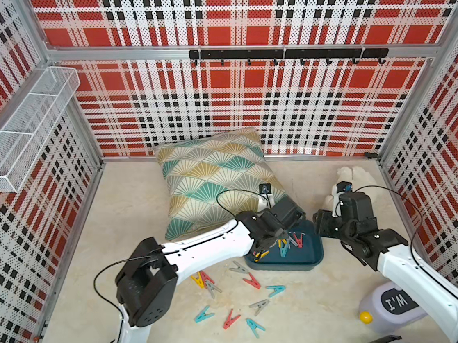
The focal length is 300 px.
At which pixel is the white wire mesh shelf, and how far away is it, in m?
(7, 162), 0.706 m
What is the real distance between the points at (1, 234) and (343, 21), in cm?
108.7
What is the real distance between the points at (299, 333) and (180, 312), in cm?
34.0
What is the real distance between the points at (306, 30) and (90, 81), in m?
0.712
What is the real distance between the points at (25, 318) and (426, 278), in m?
0.980
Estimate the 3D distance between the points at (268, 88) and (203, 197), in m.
0.453
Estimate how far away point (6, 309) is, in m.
0.764
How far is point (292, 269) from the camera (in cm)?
92.8
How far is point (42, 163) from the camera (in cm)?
92.6
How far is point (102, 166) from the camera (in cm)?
124.9
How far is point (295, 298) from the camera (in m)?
0.881
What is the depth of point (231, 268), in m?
0.934
